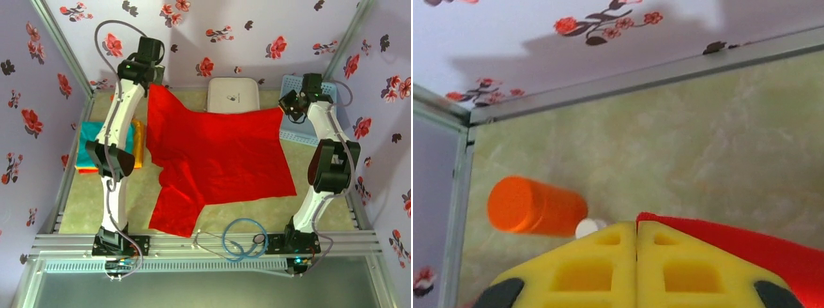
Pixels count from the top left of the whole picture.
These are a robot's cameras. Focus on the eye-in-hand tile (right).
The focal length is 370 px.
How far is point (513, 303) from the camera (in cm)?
5.7
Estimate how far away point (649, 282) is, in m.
0.06
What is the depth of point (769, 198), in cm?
36.2
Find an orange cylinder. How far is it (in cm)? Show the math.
Pixel: (534, 206)
Edges: (533, 234), (541, 182)
Span in the image = sqrt((541 - 533)**2 + (234 - 182)**2) = 53 px
Actual span ~ 4.8 cm
Distance from the camera = focal length * actual span / span in the image = 370 * 4.8 / 53 = 33.5 cm
